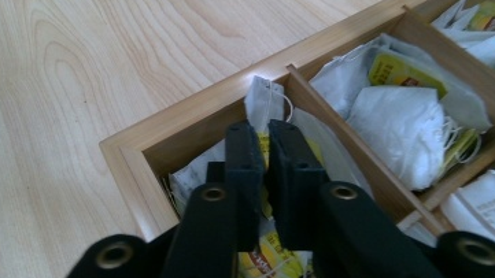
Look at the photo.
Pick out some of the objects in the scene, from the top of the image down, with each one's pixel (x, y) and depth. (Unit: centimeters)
white plastic package: [340, 80], 14.1 cm
white plastic package: [461, 103], 12.0 cm
black plastic object: [244, 163], 9.1 cm
black plastic object: [294, 178], 8.6 cm

